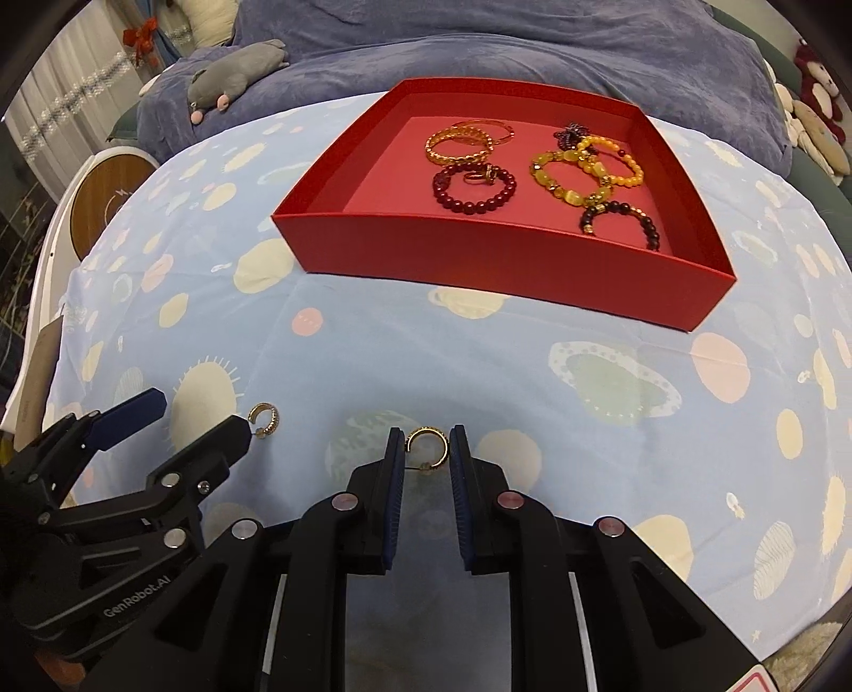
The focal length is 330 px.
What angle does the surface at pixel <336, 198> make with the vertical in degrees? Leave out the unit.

3

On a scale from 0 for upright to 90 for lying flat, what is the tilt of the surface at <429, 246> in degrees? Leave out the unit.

1

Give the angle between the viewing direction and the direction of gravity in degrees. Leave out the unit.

29

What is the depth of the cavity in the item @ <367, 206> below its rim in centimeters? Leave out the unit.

5

